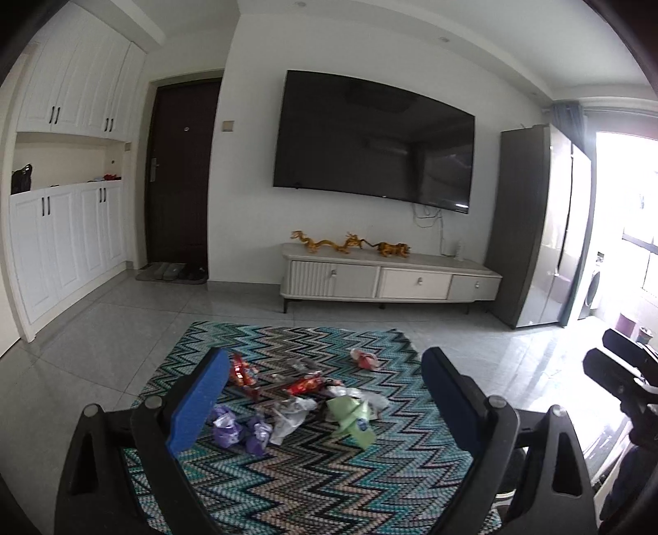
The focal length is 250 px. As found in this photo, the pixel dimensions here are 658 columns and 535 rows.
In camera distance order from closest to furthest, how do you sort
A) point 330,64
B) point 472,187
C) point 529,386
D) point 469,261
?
1. point 529,386
2. point 330,64
3. point 472,187
4. point 469,261

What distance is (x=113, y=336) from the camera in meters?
1.090

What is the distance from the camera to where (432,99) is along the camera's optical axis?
1.479 metres

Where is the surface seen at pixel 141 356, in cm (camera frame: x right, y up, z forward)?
(-96.5, -41.5, 102.1)

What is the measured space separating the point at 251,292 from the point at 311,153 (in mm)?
1103

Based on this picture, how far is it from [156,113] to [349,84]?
6.595 feet

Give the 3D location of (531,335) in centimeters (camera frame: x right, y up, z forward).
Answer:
(175.9, -49.9, 157.9)

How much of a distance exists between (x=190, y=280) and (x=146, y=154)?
147.3 centimetres

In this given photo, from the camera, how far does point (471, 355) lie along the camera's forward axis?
4.442 ft

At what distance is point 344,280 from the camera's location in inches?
64.66

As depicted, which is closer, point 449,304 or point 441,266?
point 441,266

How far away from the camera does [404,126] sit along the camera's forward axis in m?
1.544

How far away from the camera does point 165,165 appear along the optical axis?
200.1 centimetres

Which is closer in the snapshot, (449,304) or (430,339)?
(430,339)

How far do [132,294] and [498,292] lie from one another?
3.104 metres

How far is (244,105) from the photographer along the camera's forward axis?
1440 mm

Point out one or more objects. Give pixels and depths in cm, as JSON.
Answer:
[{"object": "TV", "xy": [369, 140], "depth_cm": 156.3}, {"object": "zigzag rug", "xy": [313, 485], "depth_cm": 25.5}]

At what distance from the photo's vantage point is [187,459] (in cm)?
25.4
